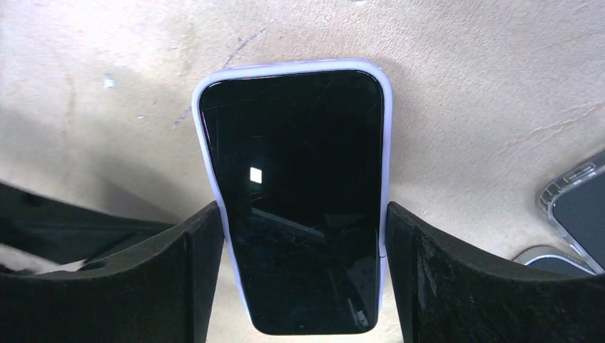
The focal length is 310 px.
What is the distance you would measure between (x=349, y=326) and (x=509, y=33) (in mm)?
158

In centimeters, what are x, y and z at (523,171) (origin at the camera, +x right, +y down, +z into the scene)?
(10.3, -0.2, 14.7)

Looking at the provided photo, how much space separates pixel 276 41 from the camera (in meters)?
0.137

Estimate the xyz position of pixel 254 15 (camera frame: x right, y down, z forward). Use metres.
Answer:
(-0.023, -0.070, 0.133)

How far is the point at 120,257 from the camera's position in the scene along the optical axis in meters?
0.082

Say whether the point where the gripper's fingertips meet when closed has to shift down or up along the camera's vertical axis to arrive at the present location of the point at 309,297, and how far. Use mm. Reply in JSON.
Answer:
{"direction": "down", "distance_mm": 48}

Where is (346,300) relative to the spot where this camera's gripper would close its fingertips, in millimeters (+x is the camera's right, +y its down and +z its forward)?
(21, 49, 11)

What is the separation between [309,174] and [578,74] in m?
0.115

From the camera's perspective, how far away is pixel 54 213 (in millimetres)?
151

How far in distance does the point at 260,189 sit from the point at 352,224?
0.044 metres

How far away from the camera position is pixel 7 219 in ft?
0.441

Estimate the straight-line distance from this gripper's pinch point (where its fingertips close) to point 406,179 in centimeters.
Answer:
5.5

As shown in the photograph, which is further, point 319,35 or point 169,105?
point 169,105

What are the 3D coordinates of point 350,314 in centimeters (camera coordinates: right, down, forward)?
(2.3, 7.3, 16.5)

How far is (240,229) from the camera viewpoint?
14.3 centimetres

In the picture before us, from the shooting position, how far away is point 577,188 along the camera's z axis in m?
0.137

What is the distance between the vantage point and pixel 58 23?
5.91 inches

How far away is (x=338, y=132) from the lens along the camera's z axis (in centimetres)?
12.2

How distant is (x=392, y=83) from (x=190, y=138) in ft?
0.358

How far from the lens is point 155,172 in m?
0.188

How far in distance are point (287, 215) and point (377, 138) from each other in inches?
2.02

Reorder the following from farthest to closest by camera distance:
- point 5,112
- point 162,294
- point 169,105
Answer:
point 5,112
point 169,105
point 162,294

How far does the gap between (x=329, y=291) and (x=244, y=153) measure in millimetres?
84

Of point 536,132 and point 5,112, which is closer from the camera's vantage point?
point 536,132

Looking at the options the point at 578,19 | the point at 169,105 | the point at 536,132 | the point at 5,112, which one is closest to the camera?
the point at 578,19

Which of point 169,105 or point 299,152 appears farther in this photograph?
point 169,105

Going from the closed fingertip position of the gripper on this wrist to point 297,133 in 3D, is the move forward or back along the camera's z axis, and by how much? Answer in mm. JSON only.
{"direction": "back", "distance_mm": 27}
